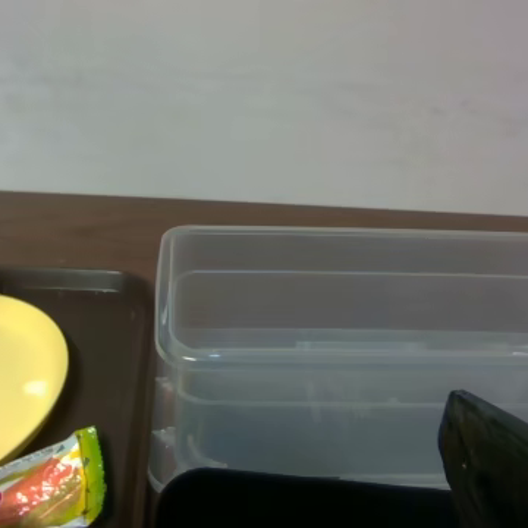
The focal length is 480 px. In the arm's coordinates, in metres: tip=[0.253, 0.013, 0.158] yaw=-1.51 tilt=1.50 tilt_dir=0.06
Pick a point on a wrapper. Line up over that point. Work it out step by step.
Wrapper: pixel (33, 484)
Where the gripper would land: below the image
Error right in the image ≈ -0.083 m
Error up in the image ≈ 0.096 m
Image right, in the arm's axes = (cos(yaw), sin(yaw)) = (cos(-1.51), sin(-1.51)) = (0.061, -0.998)
Image up, in the arm's axes = (-sin(yaw), cos(yaw)) = (0.998, 0.061)
Move = error right · image right + error up · image up = -0.083 · (0.061, -0.998) + 0.096 · (0.998, 0.061) = (0.091, 0.089) m
Goal = tip + move = (0.253, 0.013) + (0.091, 0.089) = (0.344, 0.102) m
Distance to move = √(0.091² + 0.089²) = 0.127 m
Lined up already (within 0.02 m)? 0.127 ≥ 0.02, so no
